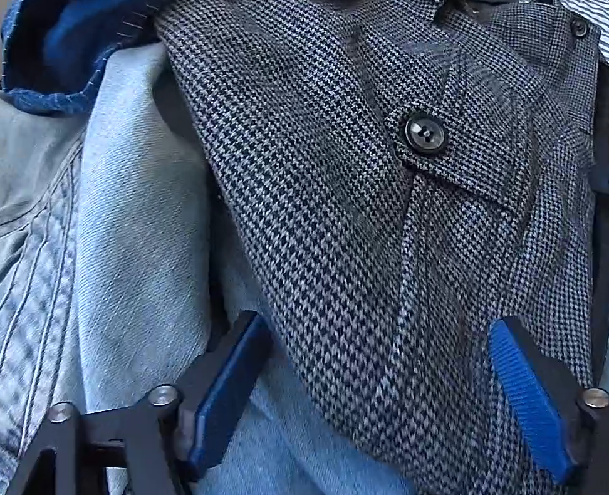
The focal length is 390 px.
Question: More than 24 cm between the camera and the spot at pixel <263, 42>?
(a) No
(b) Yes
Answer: a

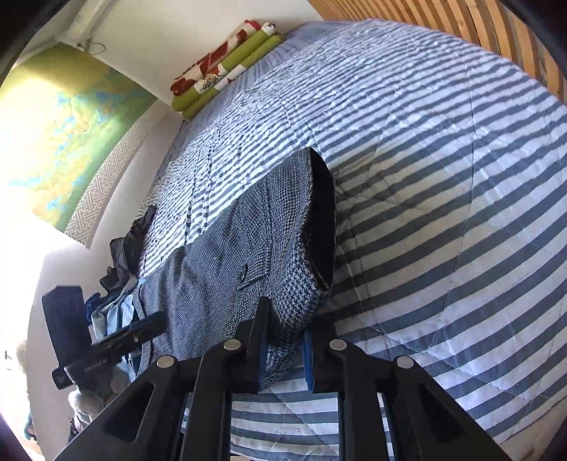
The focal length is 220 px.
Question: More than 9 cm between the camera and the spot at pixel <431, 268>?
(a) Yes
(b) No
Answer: a

